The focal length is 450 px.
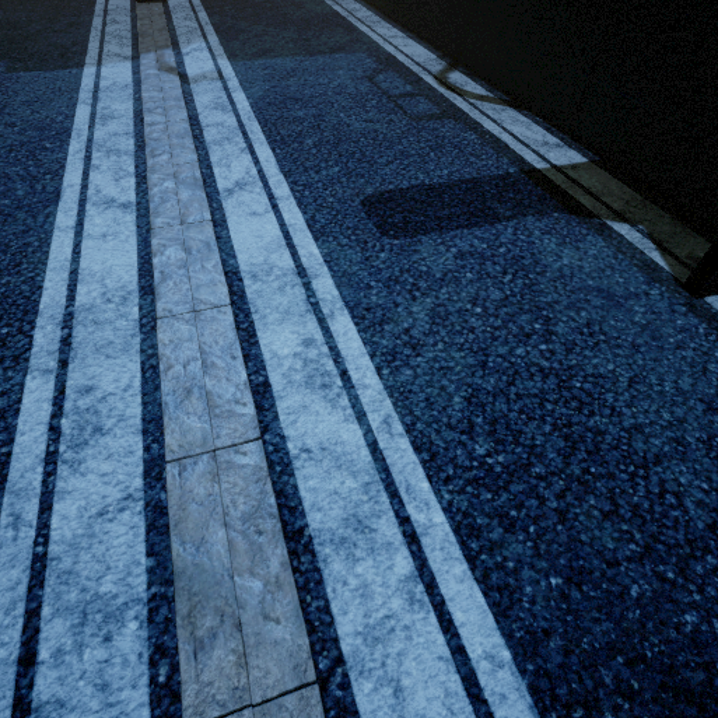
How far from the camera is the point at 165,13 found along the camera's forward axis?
961cm

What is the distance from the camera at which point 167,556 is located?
2.21 metres

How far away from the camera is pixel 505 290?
12.1ft

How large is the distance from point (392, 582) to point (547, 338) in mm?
2105

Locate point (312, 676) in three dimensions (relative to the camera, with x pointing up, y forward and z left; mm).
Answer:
(-1351, 1871, 197)

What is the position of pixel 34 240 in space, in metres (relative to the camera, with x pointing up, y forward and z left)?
(1.05, 3.94, 2.89)

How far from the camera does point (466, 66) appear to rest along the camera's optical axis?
7.63 meters

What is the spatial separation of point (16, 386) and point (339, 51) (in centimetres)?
787

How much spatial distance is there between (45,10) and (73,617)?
12460 millimetres

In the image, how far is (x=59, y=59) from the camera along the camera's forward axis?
7289 millimetres

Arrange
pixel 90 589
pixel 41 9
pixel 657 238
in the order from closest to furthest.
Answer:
pixel 90 589
pixel 657 238
pixel 41 9

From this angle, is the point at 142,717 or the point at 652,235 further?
the point at 652,235

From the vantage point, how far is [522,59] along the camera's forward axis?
20.5ft

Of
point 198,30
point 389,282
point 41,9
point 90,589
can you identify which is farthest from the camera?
point 41,9

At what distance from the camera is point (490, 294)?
3.65 m

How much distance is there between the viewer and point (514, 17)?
245 inches

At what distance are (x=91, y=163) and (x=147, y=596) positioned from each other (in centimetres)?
478

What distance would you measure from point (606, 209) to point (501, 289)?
1872 mm

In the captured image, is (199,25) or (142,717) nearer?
(142,717)

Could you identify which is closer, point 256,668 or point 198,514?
point 256,668

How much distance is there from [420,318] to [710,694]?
2.52 meters

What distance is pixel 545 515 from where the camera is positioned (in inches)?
95.2

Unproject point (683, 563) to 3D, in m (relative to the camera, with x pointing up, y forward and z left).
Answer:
(-1.03, 2.28, -1.64)
